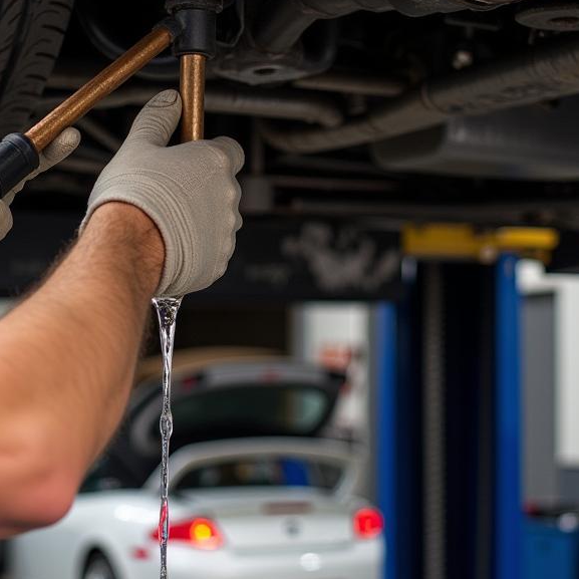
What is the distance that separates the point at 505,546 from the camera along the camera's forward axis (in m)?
4.33

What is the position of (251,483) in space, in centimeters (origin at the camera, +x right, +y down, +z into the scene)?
(-24, 120, 802)

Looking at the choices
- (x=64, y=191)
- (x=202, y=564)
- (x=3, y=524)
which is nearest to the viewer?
(x=3, y=524)

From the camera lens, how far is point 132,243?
4.11 feet

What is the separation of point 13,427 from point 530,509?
7106 mm

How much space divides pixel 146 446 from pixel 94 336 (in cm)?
633

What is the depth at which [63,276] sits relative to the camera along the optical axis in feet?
3.84

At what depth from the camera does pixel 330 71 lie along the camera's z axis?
2.11 metres

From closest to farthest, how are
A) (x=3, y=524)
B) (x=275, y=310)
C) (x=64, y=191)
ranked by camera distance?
(x=3, y=524)
(x=64, y=191)
(x=275, y=310)

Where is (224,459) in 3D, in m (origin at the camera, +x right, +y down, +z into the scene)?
(-0.38, 0.99, 7.53)

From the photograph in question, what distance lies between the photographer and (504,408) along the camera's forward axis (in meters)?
4.38

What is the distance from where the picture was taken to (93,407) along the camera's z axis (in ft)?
3.54

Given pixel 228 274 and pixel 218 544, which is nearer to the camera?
pixel 228 274

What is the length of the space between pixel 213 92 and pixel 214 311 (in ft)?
38.3

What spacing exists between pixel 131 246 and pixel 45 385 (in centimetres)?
24

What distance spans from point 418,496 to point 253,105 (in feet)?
8.50

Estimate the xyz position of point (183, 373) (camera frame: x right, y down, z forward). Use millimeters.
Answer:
(-573, 453, 6917)

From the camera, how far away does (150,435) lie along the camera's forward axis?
7.27m

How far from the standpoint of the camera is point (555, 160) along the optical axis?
2.40 metres

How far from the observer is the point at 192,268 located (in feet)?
4.27

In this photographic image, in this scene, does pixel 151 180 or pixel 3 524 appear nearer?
pixel 3 524

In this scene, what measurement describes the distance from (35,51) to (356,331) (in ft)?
36.4
